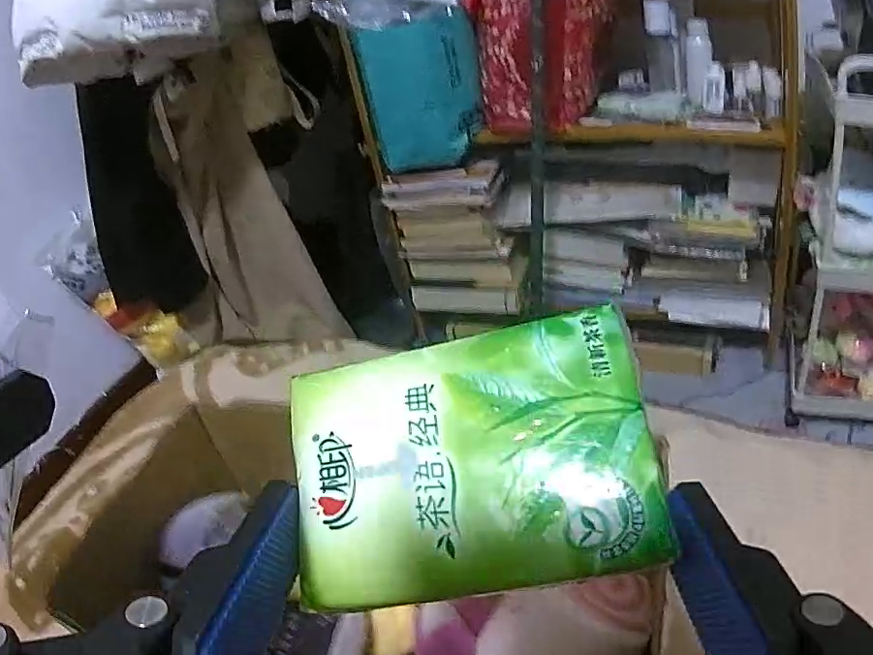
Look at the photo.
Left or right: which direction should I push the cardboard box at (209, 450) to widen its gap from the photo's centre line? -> Left.
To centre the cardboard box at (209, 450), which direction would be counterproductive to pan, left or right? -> Right.
